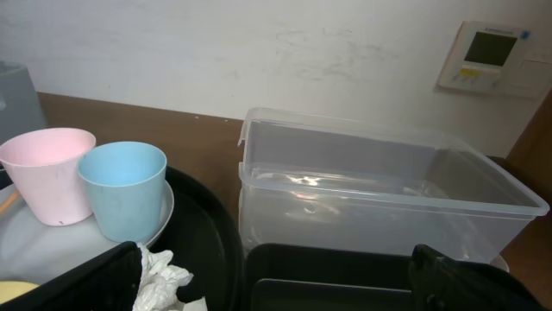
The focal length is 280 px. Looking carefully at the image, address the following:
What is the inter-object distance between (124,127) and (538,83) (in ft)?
2.74

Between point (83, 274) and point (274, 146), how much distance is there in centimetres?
36.3

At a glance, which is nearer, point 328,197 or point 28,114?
point 328,197

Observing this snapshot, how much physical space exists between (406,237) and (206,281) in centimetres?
20.7

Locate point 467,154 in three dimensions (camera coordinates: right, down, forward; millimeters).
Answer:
(275, 0, 393)

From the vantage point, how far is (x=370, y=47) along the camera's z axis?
0.55 meters

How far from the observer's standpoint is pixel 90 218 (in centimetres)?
30.7

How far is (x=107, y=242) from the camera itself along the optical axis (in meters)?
0.28

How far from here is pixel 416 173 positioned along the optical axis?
0.46 meters

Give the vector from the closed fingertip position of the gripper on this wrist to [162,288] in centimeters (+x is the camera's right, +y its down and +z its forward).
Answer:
(-8.6, 6.9, 12.1)

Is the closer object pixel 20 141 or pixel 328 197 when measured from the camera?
pixel 328 197

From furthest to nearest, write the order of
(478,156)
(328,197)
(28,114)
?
1. (28,114)
2. (478,156)
3. (328,197)

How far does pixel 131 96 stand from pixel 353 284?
564 millimetres

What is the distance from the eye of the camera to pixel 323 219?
0.894 feet

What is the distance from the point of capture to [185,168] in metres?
0.43

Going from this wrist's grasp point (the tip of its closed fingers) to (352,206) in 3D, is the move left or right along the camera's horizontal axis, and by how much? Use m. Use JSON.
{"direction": "right", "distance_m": 0.074}

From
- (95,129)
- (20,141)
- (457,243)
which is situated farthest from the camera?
(95,129)

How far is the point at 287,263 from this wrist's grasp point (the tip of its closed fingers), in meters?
0.19

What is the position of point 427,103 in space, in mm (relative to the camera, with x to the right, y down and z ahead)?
(334, -111, 604)

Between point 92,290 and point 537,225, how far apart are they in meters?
0.59

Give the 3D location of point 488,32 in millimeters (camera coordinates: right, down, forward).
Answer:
(412, -233, 530)

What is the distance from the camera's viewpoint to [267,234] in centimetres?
28.5

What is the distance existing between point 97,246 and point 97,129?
0.29 meters

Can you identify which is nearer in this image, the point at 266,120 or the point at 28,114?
the point at 266,120

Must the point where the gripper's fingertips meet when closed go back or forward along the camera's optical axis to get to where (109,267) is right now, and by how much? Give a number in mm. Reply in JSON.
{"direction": "back", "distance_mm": 18}

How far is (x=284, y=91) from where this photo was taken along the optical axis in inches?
23.44

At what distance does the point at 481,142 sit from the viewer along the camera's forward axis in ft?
2.13
